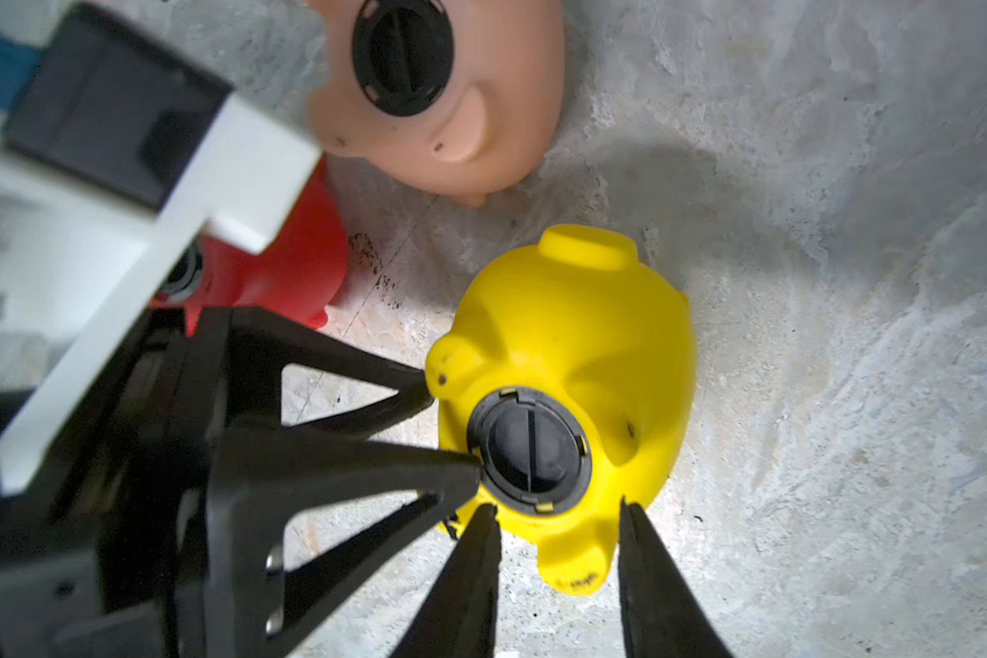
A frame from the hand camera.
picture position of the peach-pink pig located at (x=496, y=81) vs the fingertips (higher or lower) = higher
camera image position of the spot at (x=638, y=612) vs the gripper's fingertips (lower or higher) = lower
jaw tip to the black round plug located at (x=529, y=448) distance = 0.05m
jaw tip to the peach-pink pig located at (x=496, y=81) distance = 0.14m
